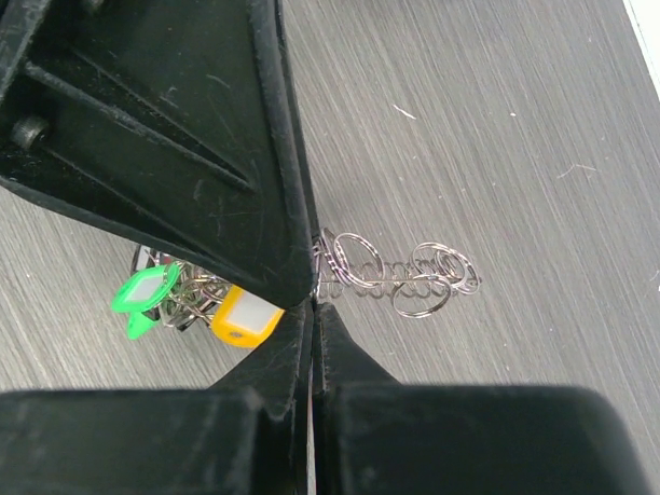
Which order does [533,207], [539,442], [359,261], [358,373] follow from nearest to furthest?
1. [539,442]
2. [358,373]
3. [359,261]
4. [533,207]

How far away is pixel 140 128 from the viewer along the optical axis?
0.306ft

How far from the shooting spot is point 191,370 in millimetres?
340

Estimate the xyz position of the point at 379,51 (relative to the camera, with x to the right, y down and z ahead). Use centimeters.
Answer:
(4.4, -17.5, 41.8)

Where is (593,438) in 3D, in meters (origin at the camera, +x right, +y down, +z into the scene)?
(0.018, 0.013, 0.032)

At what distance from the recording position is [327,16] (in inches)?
15.85

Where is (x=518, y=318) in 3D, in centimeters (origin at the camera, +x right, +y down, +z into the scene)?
(18.1, 6.8, 44.8)

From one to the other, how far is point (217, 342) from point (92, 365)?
3.39 inches

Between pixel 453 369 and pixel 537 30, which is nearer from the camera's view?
pixel 453 369

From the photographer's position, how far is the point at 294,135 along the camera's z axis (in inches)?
4.33

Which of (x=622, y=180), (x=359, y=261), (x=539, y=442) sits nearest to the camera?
(x=539, y=442)

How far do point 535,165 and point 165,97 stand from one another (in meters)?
0.448

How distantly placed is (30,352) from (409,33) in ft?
1.317

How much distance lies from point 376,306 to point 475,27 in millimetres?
290

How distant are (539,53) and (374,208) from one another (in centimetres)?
25.7

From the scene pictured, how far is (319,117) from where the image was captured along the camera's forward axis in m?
0.393

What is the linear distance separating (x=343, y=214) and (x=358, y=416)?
362mm

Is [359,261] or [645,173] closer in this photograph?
[359,261]

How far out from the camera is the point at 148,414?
0.108ft

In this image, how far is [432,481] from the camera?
3.0 cm

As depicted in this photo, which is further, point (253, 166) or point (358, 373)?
point (253, 166)

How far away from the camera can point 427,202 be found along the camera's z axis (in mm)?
424

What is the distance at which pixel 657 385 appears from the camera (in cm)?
50.5
